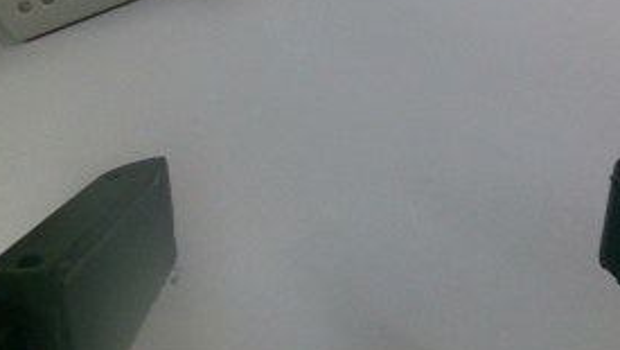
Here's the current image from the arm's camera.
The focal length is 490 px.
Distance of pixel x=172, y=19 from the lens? About 13.6 in.
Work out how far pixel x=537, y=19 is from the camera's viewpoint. The depth is 11.2 in.
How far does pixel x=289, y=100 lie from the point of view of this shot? It's 10.1 in away.
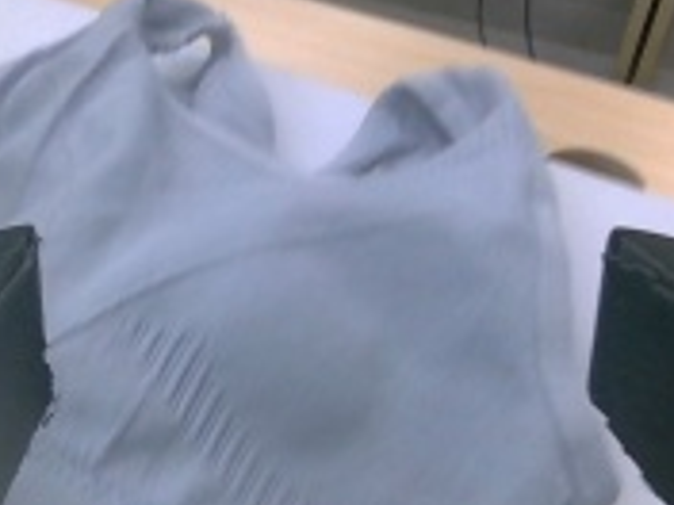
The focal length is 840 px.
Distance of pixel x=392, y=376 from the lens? About 10.1 in.
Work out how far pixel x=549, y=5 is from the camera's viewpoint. The depth is 66.0 in.
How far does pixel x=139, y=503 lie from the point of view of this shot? It's 8.7 in away.
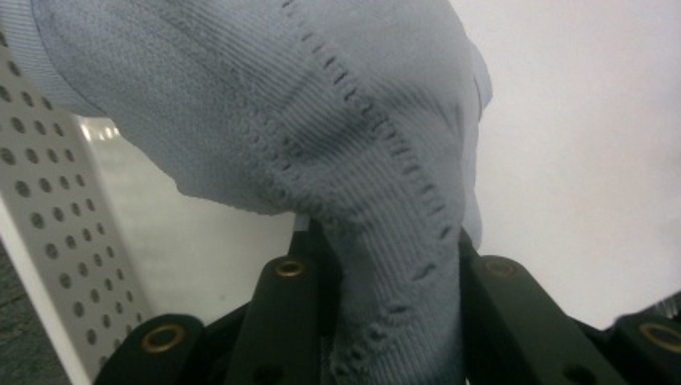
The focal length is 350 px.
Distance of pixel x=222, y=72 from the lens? About 2.9 in.
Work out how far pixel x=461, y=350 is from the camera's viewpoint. The depth is 2.9 in.
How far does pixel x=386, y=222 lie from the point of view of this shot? It's 2.8 in away.
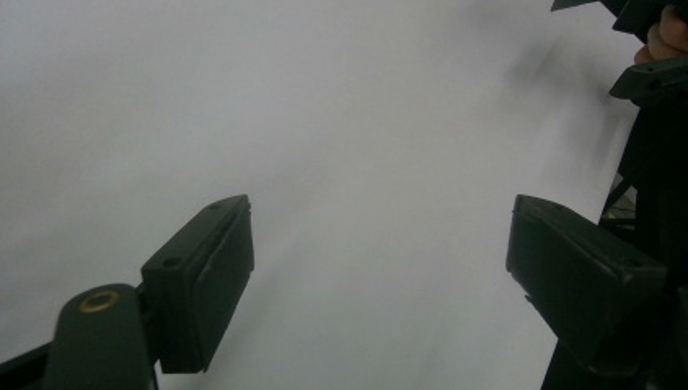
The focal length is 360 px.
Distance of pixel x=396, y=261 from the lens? About 7.5 in.
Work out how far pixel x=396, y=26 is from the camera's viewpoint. The depth is 10.8 in.
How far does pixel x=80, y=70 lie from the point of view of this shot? It's 6.6 in away.
